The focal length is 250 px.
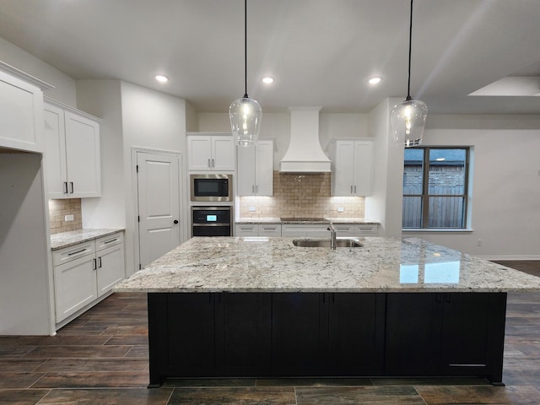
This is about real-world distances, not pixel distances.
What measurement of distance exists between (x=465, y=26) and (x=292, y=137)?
2.74m

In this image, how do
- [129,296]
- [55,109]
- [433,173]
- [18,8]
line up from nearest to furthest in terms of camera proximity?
[18,8], [55,109], [129,296], [433,173]

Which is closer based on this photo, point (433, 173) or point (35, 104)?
point (35, 104)

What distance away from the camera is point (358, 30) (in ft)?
7.81

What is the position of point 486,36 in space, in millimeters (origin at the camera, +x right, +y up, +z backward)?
(2091, 1602, -2416)

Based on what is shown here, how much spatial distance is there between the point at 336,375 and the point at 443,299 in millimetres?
966

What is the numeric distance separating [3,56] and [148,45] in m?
1.48

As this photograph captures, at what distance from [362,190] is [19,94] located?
4.66 m

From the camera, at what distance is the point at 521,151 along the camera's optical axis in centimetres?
499

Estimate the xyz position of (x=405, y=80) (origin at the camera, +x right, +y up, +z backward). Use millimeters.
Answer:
(1840, 1657, -3398)

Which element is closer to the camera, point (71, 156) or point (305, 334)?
point (305, 334)

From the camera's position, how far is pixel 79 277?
9.29 ft

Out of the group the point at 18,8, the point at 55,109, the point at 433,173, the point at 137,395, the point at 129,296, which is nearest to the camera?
the point at 137,395

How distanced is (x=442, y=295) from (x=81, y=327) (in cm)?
344

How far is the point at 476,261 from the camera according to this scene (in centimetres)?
201

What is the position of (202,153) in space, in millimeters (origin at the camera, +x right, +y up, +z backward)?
(-1176, 840, -4328)

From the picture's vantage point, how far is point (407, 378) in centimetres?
194

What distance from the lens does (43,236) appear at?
2426 mm

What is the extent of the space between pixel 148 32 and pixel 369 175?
12.8 feet

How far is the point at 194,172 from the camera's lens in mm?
4320

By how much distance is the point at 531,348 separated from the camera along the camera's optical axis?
2.34 meters

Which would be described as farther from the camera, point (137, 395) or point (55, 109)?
point (55, 109)

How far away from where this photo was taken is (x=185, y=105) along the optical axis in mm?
4258
